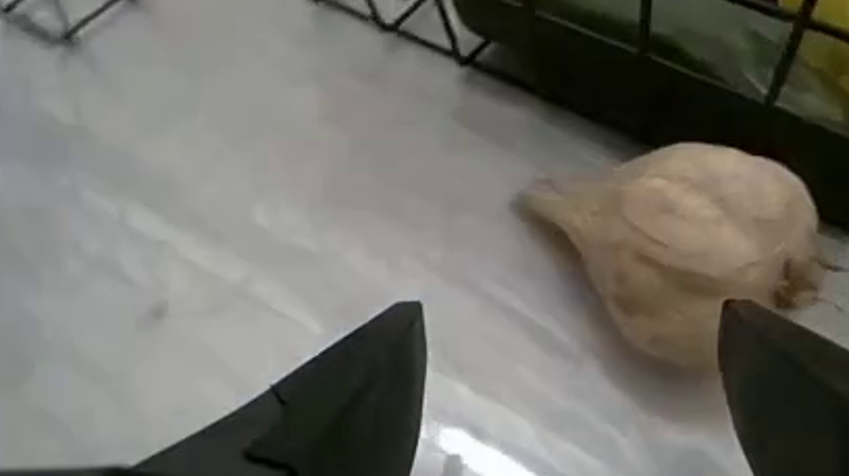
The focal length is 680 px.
fingertip-to-pale garlic bulb distance (cm): 4.3
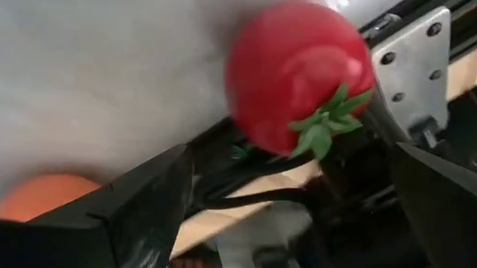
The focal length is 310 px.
fingertip-to-red toy tomato at pixel (294,75) distance (cm): 3.3
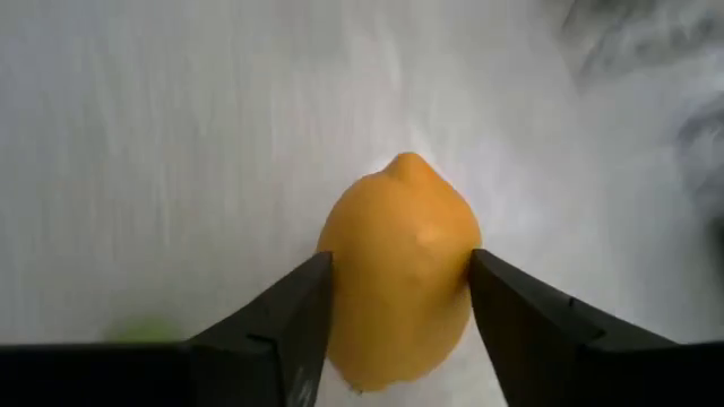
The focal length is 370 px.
fingertip-to-orange-yellow lemon at pixel (399,269) distance (cm): 0.6
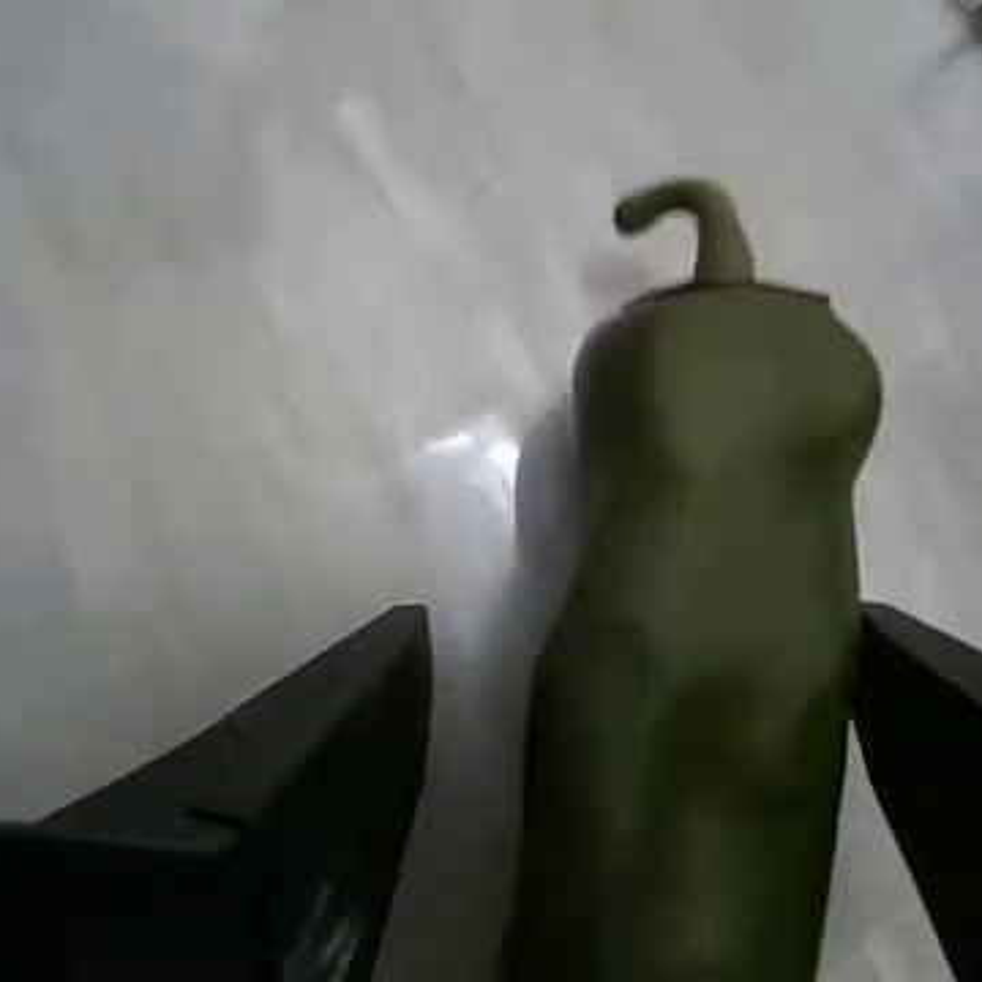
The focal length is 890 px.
fingertip-to-green pepper at pixel (705,574) distance (cm): 2.2
